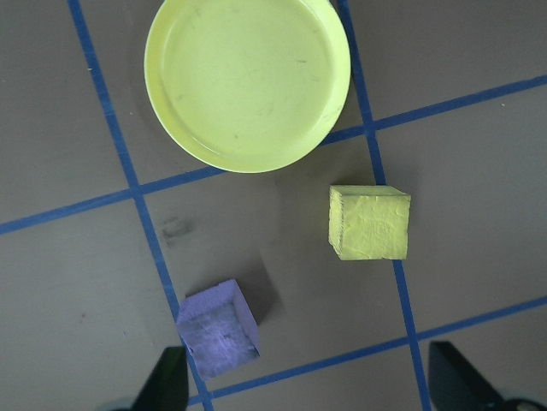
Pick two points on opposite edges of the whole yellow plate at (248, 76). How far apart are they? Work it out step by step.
Physical size ≈ 18.2 cm
Edges: (146, 86), (348, 86)
Size in pixels = 348 - 146 = 202 px
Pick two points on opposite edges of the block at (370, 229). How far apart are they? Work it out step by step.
Physical size ≈ 6.7 cm
Edges: (370, 186), (370, 259)
Size in pixels = 259 - 186 = 73 px
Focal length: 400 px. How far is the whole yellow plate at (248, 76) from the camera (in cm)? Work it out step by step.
Depth = focal length * physical size / size in pixels = 400 * 18.2 / 202 = 36.0 cm
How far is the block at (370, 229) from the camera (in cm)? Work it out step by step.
Depth = focal length * physical size / size in pixels = 400 * 6.7 / 73 = 36.7 cm
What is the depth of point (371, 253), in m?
0.350
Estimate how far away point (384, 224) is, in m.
0.347
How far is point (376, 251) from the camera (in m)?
0.351
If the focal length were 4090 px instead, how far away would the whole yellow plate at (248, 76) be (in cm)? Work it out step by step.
Depth = focal length * physical size / size in pixels = 4090 * 18.2 / 202 = 368.5 cm
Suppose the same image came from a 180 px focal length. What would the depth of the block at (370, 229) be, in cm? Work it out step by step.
Depth = focal length * physical size / size in pixels = 180 * 6.7 / 73 = 16.5 cm
